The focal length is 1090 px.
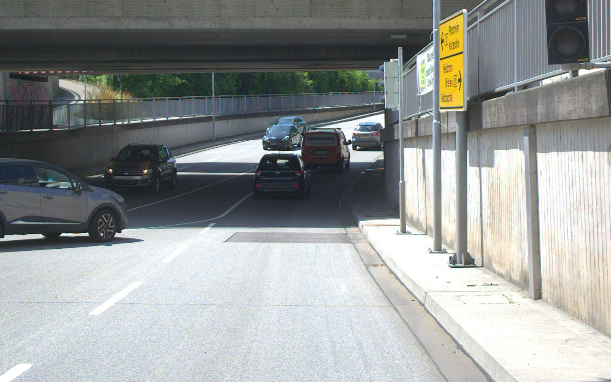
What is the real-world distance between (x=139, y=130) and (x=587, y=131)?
50.2 m

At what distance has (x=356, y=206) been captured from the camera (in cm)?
3191

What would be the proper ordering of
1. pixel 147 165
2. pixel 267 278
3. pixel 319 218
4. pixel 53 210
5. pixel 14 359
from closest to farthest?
pixel 14 359 < pixel 267 278 < pixel 53 210 < pixel 319 218 < pixel 147 165

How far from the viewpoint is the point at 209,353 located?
9179mm

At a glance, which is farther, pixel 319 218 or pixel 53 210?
pixel 319 218

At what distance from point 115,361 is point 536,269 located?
507 cm

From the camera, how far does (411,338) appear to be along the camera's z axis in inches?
393

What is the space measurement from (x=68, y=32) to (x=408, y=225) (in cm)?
1207

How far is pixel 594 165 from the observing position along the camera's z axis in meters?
9.12

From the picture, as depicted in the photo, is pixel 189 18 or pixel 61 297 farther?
pixel 189 18

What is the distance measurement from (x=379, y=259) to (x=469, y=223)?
3.48m

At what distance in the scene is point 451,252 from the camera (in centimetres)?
1675

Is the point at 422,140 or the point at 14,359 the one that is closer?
the point at 14,359

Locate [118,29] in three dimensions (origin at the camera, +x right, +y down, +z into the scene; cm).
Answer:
(-489, -413, 2881)

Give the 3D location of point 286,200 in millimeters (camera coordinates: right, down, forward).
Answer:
(-539, 405, 34550)

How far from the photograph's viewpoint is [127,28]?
2864cm

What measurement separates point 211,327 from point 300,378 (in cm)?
259

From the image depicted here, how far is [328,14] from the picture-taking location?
29.5m

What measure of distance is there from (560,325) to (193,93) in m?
68.9

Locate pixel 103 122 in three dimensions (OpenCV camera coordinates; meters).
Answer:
(-9.67, -3.12, 52.87)

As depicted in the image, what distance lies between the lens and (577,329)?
9402 millimetres

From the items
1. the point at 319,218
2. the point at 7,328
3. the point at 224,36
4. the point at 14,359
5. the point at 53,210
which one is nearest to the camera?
the point at 14,359

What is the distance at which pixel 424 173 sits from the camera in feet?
73.2
